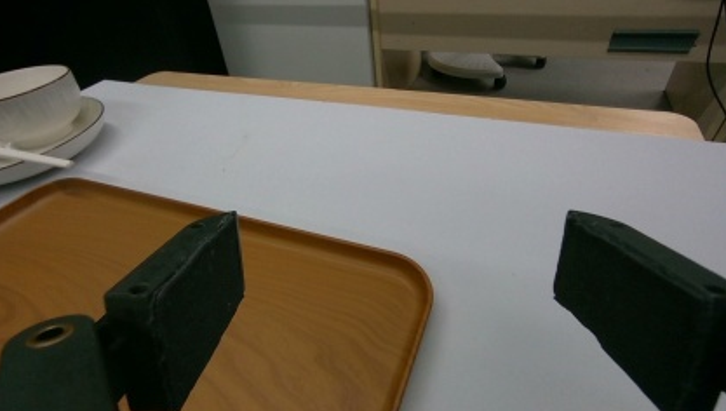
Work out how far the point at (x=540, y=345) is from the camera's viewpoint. 20.3 cm
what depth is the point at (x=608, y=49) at 113.4 cm
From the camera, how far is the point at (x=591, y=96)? 156.3 cm
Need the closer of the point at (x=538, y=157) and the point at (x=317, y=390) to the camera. the point at (x=317, y=390)
